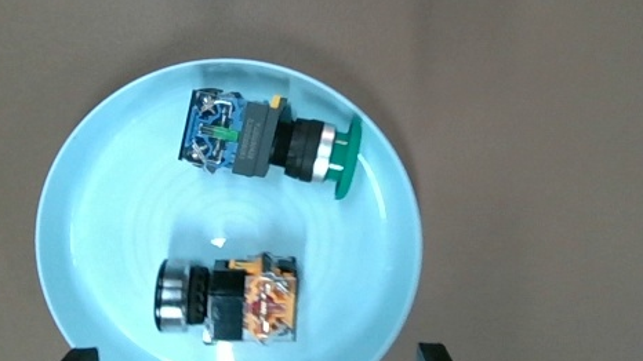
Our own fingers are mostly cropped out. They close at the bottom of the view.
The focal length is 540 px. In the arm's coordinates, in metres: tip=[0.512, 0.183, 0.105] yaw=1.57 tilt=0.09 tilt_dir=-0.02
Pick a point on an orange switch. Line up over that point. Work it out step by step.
Orange switch: pixel (239, 301)
Where the gripper would land: (275, 237)
Offset right in the image: about -0.016 m
Offset up in the image: about -0.021 m
Image right, in the arm's axes = (cos(yaw), sin(yaw)) = (cos(1.57), sin(1.57)) = (0.001, 1.000)
Image up, in the arm's axes = (-sin(yaw), cos(yaw)) = (-1.000, 0.001)
Move = offset right * image right + offset up * image up = -0.016 * (0.001, 1.000) + (-0.021) * (-1.000, 0.001) = (0.021, -0.016) m
Target = tip + move = (0.512, 0.183) + (0.021, -0.016) = (0.533, 0.167) m
Length of the move = sqrt(0.021^2 + (-0.016)^2) = 0.026 m
Lined up already (within 0.02 m)? 0.026 >= 0.02, so no
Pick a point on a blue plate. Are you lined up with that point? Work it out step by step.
Blue plate: pixel (119, 218)
Where the gripper would land: (275, 237)
Offset right in the image: about -0.079 m
Offset up in the image: about 0.012 m
Image right, in the arm's axes = (cos(yaw), sin(yaw)) = (cos(1.57), sin(1.57)) = (0.001, 1.000)
Image up, in the arm's axes = (-sin(yaw), cos(yaw)) = (-1.000, 0.001)
Move = offset right * image right + offset up * image up = -0.079 * (0.001, 1.000) + 0.012 * (-1.000, 0.001) = (-0.012, -0.079) m
Target = tip + move = (0.512, 0.183) + (-0.012, -0.079) = (0.500, 0.104) m
Length of the move = sqrt((-0.012)^2 + (-0.079)^2) = 0.080 m
Lined up (within 0.02 m)? 0.080 >= 0.02, so no
